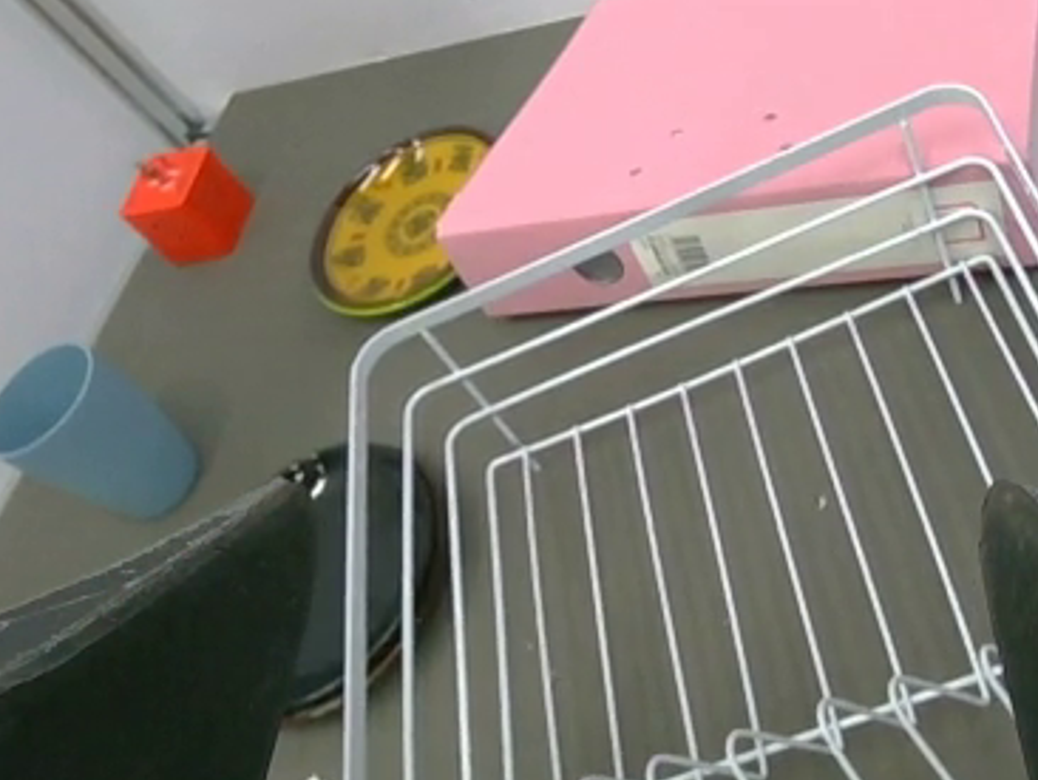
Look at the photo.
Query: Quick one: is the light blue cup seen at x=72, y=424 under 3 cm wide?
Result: no
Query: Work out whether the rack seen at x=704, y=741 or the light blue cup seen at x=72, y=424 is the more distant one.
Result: the light blue cup
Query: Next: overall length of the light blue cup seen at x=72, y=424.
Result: about 11.9 cm
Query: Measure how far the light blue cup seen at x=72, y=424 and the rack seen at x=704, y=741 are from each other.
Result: about 39.4 cm
